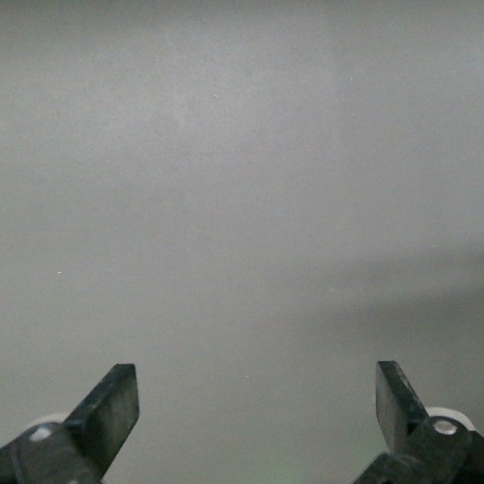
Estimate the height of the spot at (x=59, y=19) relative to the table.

0.0 cm

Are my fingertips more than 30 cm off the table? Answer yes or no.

yes

